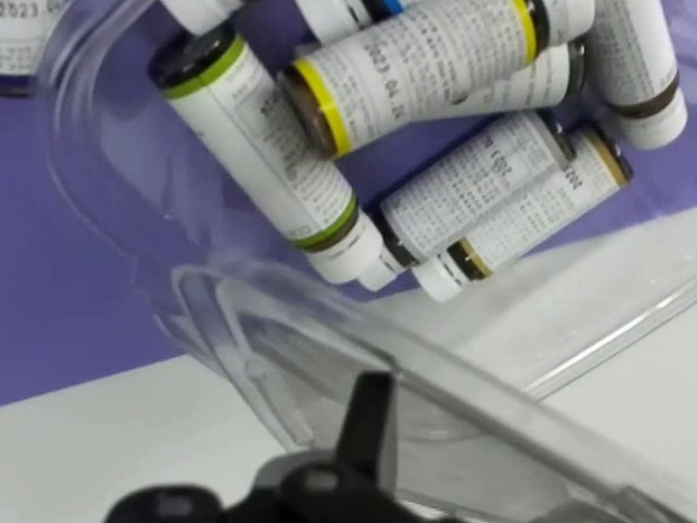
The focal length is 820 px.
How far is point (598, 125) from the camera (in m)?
0.275
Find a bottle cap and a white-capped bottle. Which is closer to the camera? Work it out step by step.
Bottle cap: pixel (437, 274), depth: about 27.7 cm
White-capped bottle: pixel (208, 73), depth: about 19.6 cm
Compare the depths: 19.6 < 27.7
Answer: white-capped bottle
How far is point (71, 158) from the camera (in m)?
0.226
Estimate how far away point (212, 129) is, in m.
0.207
